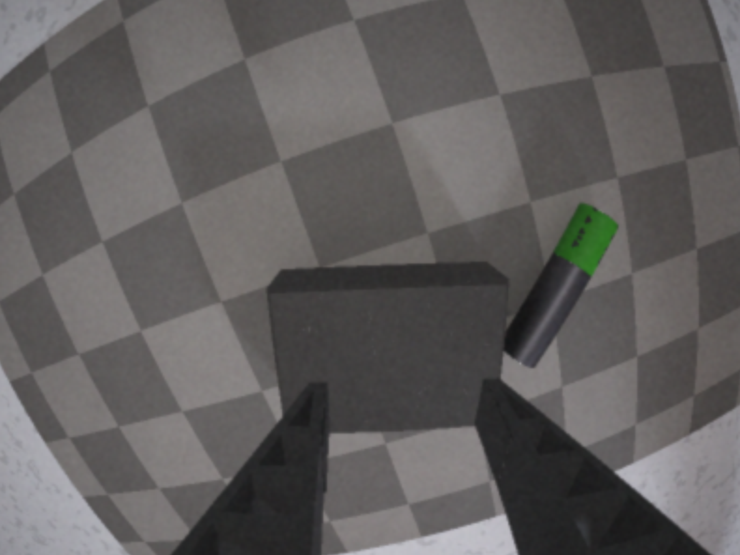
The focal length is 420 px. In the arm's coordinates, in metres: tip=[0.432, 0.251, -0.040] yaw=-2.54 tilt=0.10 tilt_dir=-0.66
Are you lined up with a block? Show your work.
Block: at (389, 341)
Where the gripper would land: (398, 364)
Gap right in the image ≈ -0.004 m
Gap up in the image ≈ 0.009 m
Image right, in the arm's axes = (cos(yaw), sin(yaw)) = (cos(-2.54), sin(-2.54)) = (-0.824, -0.566)
Image up, in the arm's axes = (-sin(yaw), cos(yaw)) = (0.566, -0.824)
Move = gap right · image right + gap up · image up = -0.004 · (-0.824, -0.566) + 0.009 · (0.566, -0.824) = (0.008, -0.005) m
New position = tip + move = (0.432, 0.251) + (0.008, -0.005) = (0.440, 0.246) m
Distance to move = √(0.008² + (-0.005)²) = 0.009 m
Lined up (within 0.02 m)? 0.009 < 0.02, so yes
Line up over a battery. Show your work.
Battery: at (559, 284)
Where the gripper would land: (398, 364)
Gap right in the image ≈ 0.060 m
Gap up in the image ≈ 0.026 m
Image right, in the arm's axes = (cos(yaw), sin(yaw)) = (cos(-2.54), sin(-2.54)) = (-0.824, -0.566)
Image up, in the arm's axes = (-sin(yaw), cos(yaw)) = (0.566, -0.824)
Move = gap right · image right + gap up · image up = 0.060 · (-0.824, -0.566) + 0.026 · (0.566, -0.824) = (-0.035, -0.055) m
New position = tip + move = (0.432, 0.251) + (-0.035, -0.055) = (0.397, 0.196) m
Distance to move = √((-0.035)² + (-0.055)²) = 0.065 m
Already lined up (within 0.02 m)? 0.065 ≥ 0.02, so no
